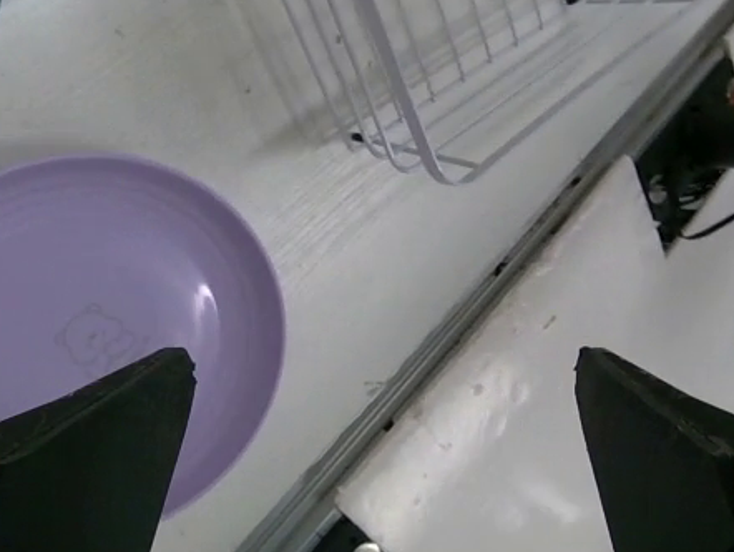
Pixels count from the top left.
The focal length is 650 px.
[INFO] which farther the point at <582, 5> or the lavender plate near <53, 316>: the point at <582, 5>
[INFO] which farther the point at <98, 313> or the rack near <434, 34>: the rack near <434, 34>
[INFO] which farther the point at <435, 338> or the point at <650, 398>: the point at <435, 338>
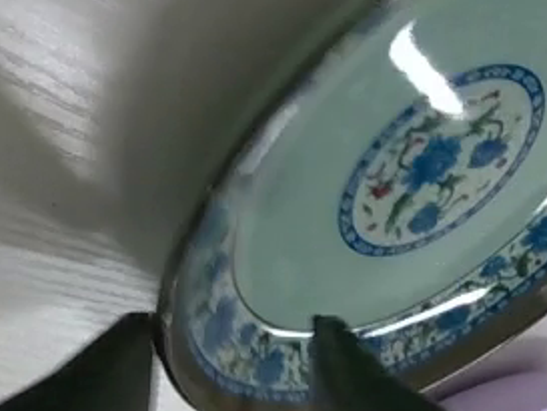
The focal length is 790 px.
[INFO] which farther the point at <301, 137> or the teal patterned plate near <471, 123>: the teal patterned plate near <471, 123>
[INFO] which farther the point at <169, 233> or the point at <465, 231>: the point at <465, 231>
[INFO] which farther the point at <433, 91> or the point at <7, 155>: the point at <433, 91>
